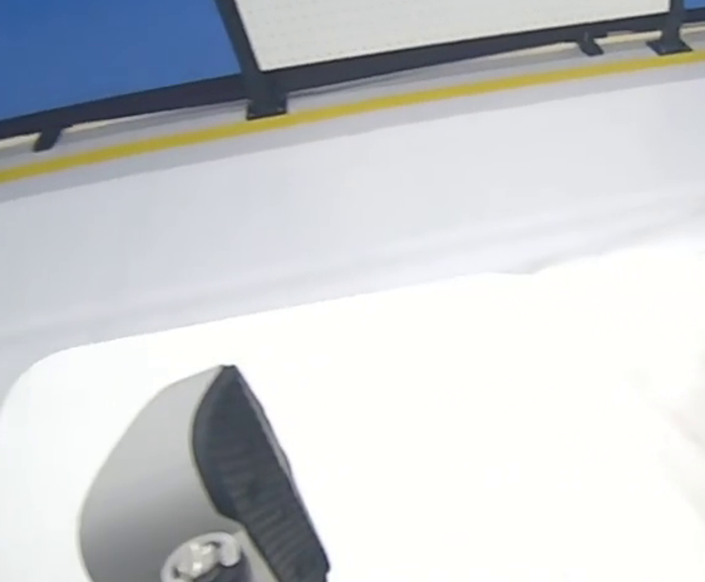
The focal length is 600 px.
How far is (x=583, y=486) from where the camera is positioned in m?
0.27

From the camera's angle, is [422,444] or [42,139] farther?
[42,139]

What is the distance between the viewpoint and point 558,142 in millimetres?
1841

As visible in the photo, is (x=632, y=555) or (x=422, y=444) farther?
(x=422, y=444)

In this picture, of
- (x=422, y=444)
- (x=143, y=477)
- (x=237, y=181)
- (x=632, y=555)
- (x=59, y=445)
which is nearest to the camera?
(x=143, y=477)

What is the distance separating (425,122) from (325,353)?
1.82m

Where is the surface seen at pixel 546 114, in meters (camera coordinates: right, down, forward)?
(0.624, -0.592, 1.994)

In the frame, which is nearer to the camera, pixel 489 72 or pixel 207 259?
pixel 207 259

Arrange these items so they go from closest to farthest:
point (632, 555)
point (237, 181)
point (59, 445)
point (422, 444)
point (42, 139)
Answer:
point (632, 555), point (422, 444), point (59, 445), point (237, 181), point (42, 139)

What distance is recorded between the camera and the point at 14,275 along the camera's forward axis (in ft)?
6.20

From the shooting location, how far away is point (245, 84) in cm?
232.8

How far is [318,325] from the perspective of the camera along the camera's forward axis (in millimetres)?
413

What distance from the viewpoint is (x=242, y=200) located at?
1.95m

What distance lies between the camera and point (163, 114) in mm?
2463

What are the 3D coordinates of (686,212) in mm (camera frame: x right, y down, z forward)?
(854, -226, 1457)

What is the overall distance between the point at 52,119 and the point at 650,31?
2.12 meters

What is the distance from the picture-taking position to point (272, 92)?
2358mm

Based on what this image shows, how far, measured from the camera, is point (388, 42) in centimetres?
225.1

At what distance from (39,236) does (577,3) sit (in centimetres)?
187.7

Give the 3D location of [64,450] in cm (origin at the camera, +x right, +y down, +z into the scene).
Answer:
(-16.3, 9.3, 39.0)

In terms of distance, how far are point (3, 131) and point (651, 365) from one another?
2.52m

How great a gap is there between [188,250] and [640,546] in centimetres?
167.2

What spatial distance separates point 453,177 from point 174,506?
1788mm
